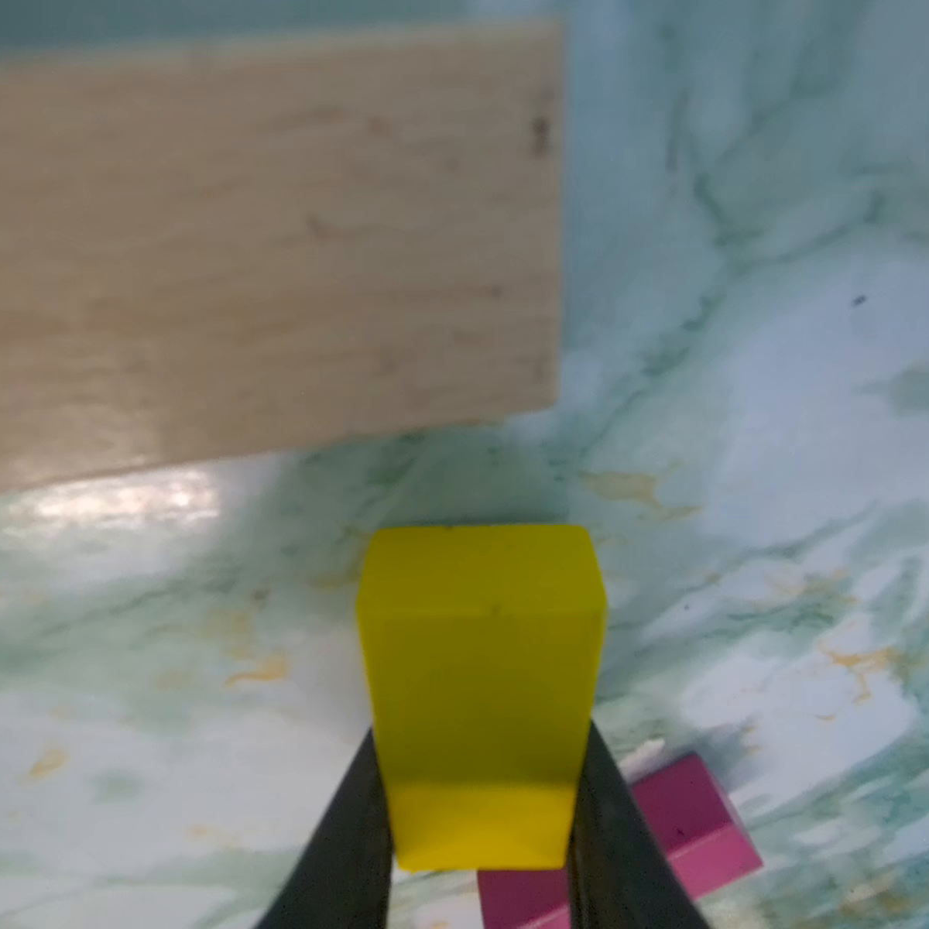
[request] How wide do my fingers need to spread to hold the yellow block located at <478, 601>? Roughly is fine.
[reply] 1 inch
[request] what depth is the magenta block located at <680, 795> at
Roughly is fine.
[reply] 5 inches
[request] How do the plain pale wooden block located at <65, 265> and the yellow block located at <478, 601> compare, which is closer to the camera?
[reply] the plain pale wooden block
